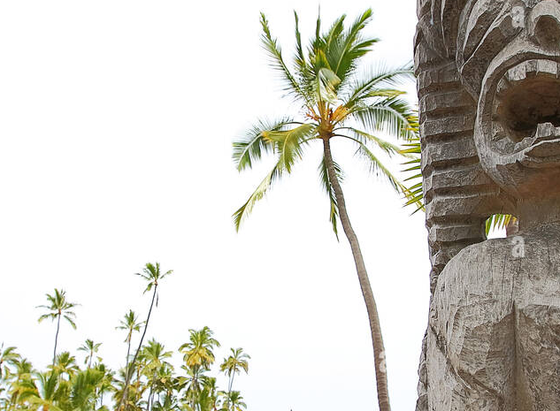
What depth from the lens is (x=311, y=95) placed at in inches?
510

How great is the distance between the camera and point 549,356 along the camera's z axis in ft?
6.47

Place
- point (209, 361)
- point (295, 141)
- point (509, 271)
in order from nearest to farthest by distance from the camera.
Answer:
point (509, 271) → point (295, 141) → point (209, 361)

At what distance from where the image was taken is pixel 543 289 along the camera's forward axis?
2040 millimetres

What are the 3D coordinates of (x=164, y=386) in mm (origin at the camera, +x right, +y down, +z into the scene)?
(-7092, 11166, 37352)

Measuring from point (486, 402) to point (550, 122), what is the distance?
104 centimetres

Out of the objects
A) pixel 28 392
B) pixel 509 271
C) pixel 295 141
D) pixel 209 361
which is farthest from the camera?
pixel 209 361

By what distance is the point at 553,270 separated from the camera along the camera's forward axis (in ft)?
6.80

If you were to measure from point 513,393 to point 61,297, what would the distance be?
41301 millimetres

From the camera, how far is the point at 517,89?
87.7 inches

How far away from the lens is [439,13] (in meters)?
2.60

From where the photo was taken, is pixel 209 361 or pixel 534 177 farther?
pixel 209 361

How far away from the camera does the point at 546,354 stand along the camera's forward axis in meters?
1.98

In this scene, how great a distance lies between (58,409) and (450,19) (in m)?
22.3

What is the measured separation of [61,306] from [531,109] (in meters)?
41.1

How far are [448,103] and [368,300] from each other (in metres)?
8.44

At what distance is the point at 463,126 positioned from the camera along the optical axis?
8.72ft

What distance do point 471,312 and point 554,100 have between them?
0.83 m

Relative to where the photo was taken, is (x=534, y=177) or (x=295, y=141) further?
(x=295, y=141)

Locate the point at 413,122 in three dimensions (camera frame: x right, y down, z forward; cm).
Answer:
(153, -92, 753)

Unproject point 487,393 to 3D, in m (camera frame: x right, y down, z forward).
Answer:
(0.67, 0.61, 2.00)

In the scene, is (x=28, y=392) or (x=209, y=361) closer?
(x=28, y=392)

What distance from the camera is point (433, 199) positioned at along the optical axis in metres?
2.63
